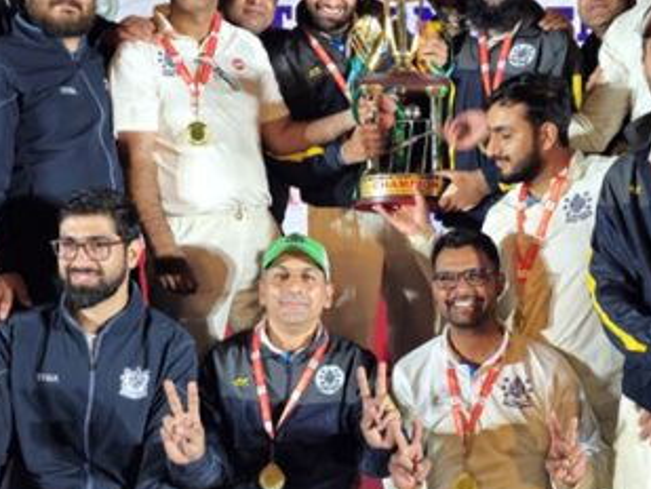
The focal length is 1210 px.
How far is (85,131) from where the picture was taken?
4.13 m

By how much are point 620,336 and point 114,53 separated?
2.11 m

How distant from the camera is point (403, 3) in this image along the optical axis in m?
3.87

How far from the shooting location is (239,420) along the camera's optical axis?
3.78m

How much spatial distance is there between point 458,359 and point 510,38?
131 centimetres

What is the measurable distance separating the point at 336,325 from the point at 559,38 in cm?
135

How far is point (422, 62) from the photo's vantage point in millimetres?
4008

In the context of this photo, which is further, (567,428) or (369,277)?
(369,277)

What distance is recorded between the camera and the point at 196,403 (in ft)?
11.7

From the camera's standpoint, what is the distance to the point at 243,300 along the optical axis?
4384 millimetres

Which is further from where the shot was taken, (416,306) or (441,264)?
(416,306)

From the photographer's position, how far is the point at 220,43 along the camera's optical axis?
444cm

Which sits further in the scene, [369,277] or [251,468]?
[369,277]

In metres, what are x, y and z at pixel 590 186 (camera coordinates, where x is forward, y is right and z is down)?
(4.09, 0.90, -0.20)

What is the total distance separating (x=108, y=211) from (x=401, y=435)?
1.10 meters

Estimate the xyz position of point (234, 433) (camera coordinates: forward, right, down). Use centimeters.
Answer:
(379, -28, 59)

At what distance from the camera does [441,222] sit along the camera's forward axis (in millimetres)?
5218

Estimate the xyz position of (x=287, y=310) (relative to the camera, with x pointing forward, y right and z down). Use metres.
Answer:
(3.76, -0.12, 0.21)

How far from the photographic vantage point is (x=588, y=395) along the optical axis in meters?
4.09

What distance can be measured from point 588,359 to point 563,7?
349 cm

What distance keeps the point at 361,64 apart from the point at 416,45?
0.71ft
